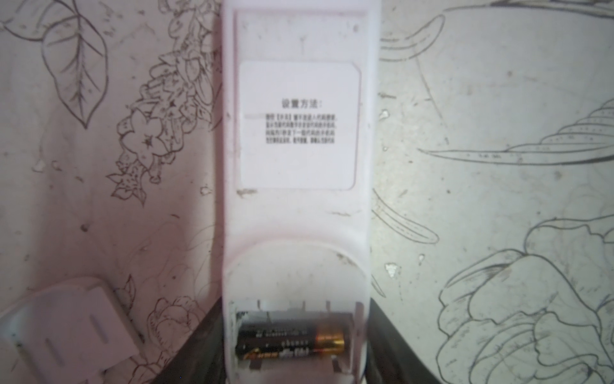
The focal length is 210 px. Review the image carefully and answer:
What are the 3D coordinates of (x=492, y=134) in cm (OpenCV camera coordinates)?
(8.6, -2.1, 9.4)

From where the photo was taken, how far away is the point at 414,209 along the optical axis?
9.6cm

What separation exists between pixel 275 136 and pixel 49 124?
0.319 feet

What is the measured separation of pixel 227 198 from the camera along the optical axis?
7.8 cm

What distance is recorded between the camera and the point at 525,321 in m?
0.102

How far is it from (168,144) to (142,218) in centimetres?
3.2

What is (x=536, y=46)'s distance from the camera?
0.091 meters

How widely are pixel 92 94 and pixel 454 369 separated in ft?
0.655

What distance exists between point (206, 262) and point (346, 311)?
0.062 m

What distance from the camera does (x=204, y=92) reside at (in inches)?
3.54

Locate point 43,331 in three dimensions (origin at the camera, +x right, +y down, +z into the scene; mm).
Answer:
(-112, 60, 96)

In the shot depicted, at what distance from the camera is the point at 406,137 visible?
0.305 feet

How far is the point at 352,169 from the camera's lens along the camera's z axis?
77 mm

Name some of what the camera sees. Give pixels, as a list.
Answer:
- face-down remote [296, 216]

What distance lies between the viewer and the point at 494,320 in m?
0.102

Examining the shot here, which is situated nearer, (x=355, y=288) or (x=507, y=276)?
(x=355, y=288)
